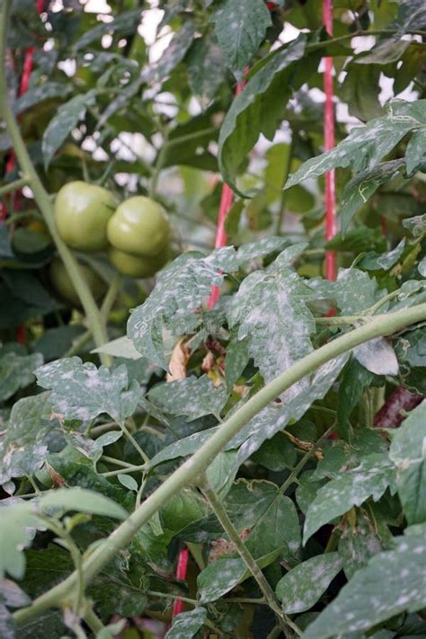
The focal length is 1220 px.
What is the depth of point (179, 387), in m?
0.745
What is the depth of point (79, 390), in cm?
70.3
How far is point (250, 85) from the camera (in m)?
0.828
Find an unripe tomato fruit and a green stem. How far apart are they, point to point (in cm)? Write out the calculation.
Unripe tomato fruit: at (84, 215), depth ≈ 99.1 cm
Green stem: at (158, 166), depth ≈ 108.5 cm
Gap in the image plane ≈ 7.6 cm
Depth gap = 108.5 - 99.1 = 9.4 cm
Total distance = sqrt(gap in the image plane^2 + depth gap^2) = sqrt(7.6^2 + 9.4^2) = 12.1 cm
